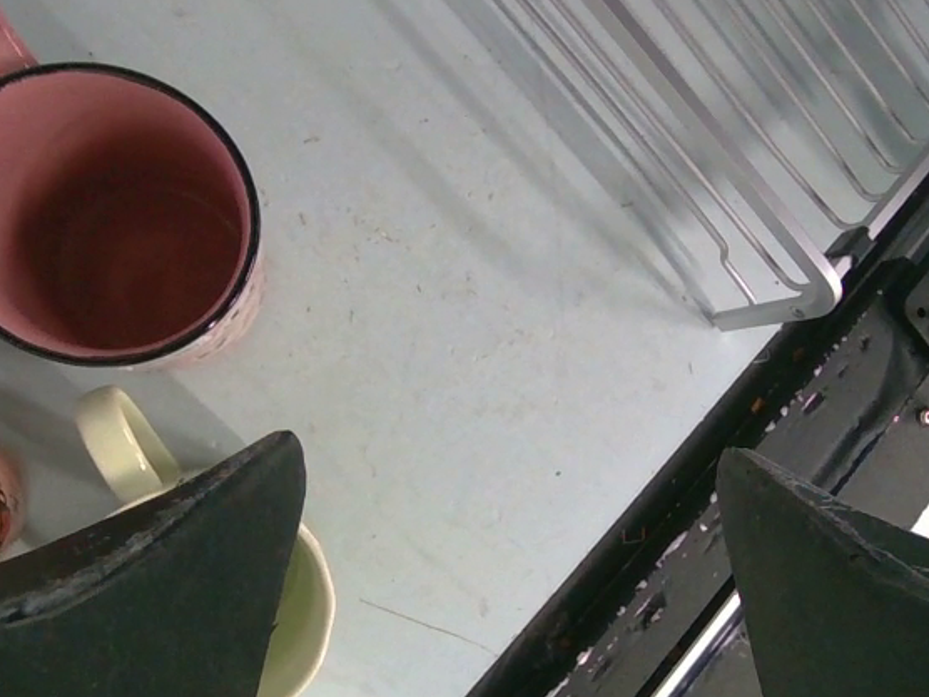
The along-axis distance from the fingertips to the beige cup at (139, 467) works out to 1.9 inches.
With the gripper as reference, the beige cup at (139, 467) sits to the left.
